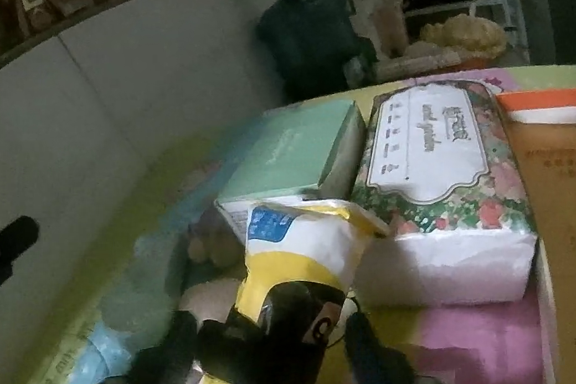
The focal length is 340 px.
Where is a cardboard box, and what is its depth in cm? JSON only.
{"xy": [304, 154], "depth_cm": 17.3}
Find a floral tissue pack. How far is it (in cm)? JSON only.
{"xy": [436, 172], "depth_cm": 13.4}
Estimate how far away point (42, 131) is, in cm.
34.1
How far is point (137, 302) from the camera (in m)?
0.218
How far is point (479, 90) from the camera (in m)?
0.173
